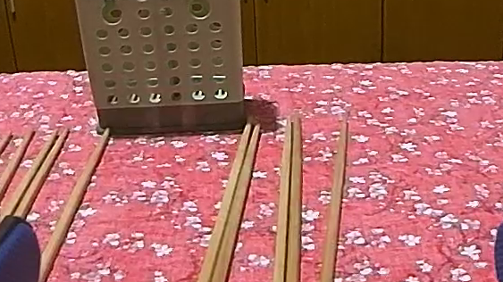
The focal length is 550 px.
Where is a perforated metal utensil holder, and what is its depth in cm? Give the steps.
Location: (161, 24)
Endpoints: (83, 43), (241, 36)
Apparent size = √((241 − 83)² + (43 − 36)²) = 158 px
Real size ≈ 13.0 cm
Distance from the camera = focal length × real size / apparent size = 550 × 13.0 / 158 = 45.3 cm
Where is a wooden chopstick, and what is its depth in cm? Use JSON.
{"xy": [339, 161], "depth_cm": 39.4}
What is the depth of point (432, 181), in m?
0.369
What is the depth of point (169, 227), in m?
0.333
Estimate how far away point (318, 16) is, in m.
1.624
